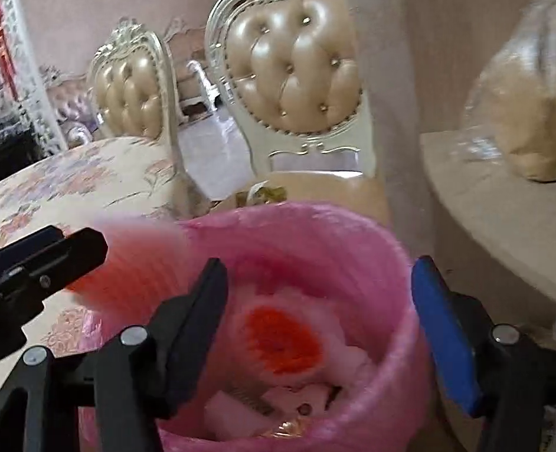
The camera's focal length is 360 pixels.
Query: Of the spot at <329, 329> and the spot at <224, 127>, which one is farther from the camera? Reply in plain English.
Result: The spot at <224, 127> is deeper.
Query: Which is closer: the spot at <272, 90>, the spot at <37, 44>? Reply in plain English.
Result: Closer: the spot at <272, 90>
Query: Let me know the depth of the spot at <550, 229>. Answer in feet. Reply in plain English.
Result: Maybe 0.5 ft.
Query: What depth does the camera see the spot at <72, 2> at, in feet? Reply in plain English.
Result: About 9.7 ft.
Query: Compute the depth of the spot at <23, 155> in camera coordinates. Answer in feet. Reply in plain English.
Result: It's roughly 7.8 ft from the lens.
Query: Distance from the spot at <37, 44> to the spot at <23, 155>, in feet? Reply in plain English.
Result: roughly 4.3 ft
